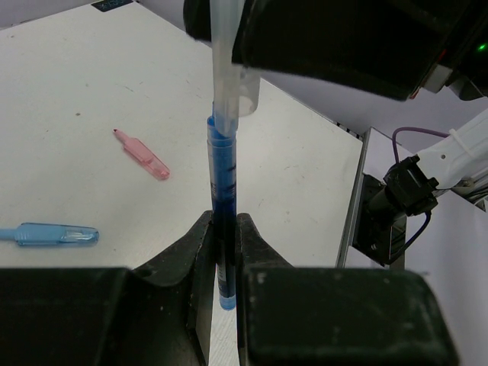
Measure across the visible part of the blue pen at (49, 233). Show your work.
Actual span ≈ 2.5 cm
Edge pixels: (49, 224), (49, 245)
Span in the image = 245 - 224 = 21 px
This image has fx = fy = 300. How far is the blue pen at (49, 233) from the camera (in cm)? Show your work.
Distance = focal length · actual span / span in the image = 300 · 2.5 / 21 = 35.7 cm
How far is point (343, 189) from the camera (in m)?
0.60
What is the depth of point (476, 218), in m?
0.72
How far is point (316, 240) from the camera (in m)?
0.50
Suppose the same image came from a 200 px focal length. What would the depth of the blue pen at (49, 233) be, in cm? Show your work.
Distance = focal length · actual span / span in the image = 200 · 2.5 / 21 = 23.8 cm
